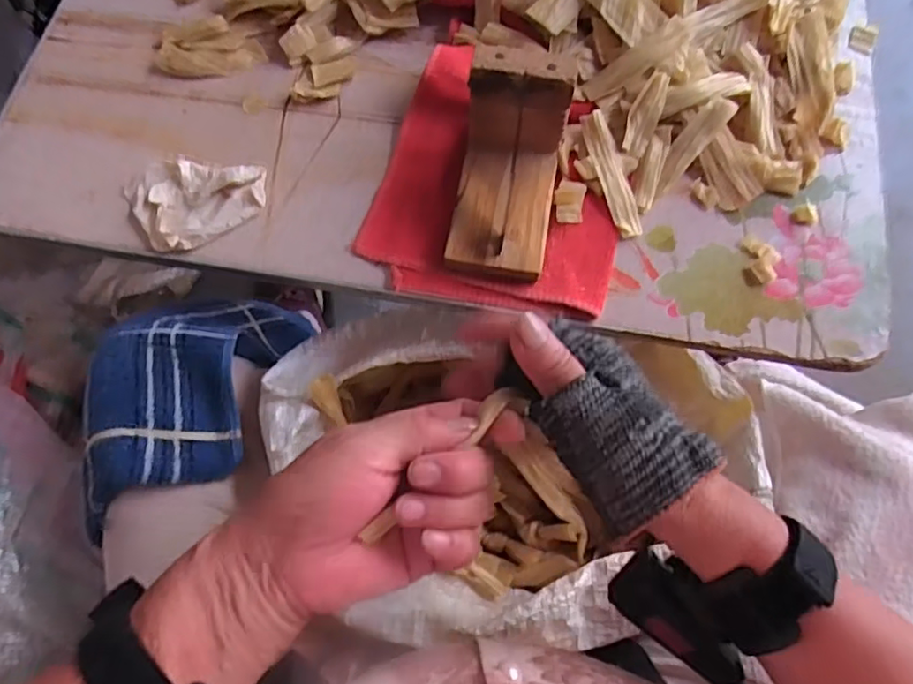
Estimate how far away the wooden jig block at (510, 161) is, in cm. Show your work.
Opposite edges: (529, 47), (488, 275)
Physical span ≈ 13.7 cm
Span in the image = √((529 - 488)² + (275 - 47)²) = 232 px
Focal length ≈ 610 px
Depth = focal length × physical span / span in the image = 610 × 13.7 / 232 = 36.0 cm
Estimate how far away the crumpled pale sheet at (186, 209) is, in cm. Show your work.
Opposite edges: (124, 195), (266, 195)
Physical span ≈ 9.1 cm
Span in the image = 266 - 124 = 142 px
Depth = focal length × physical span / span in the image = 610 × 9.1 / 142 = 39.1 cm
